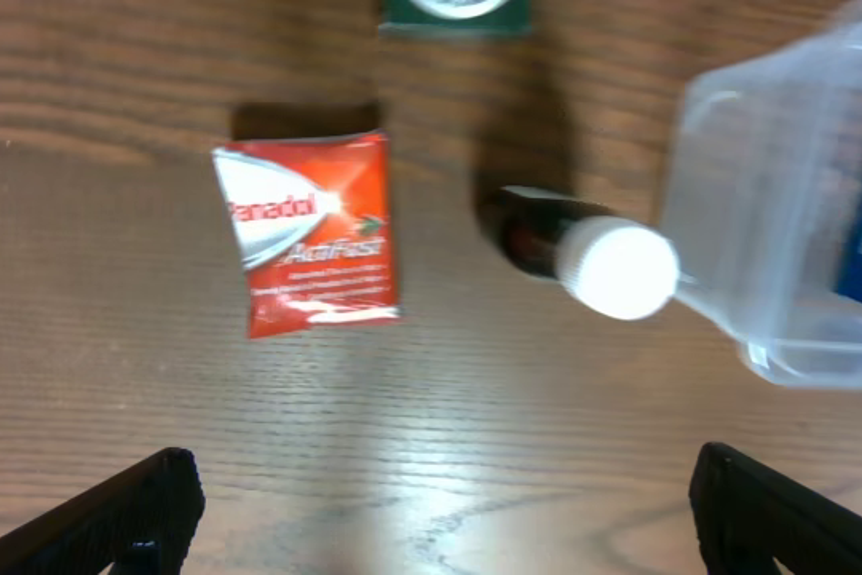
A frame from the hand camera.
Distance from the jaw tips to the bottle near (562, 238) along the approach axis? Measure in inches. Tell me briefly.
3.5 in in the pointing direction.
Which vertical adjustment, up or down in the camera picture, aims the jaws straight at the container near (789, 112)? Tell me briefly.
Looks like up.
Where do I need to move, side to side and up and down, to be pointing at the white cap near (618, 272)? Measure in inches. Tell me briefly.
I'd say 2.3 in right and 0.3 in up.
Sideways, where's the container near (789, 112) compared to the fingertips? Measure in inches. Tell me briefly.
For the container near (789, 112): 4.9 in right.
I want to point straight at the bottle near (562, 238). In my camera view, up or down? Tell me briefly.
The gripper should go up.
Which direction, left or right, aligns the end effector with the bottle near (562, 238)? Tell me briefly.
It's right for the bottle near (562, 238).
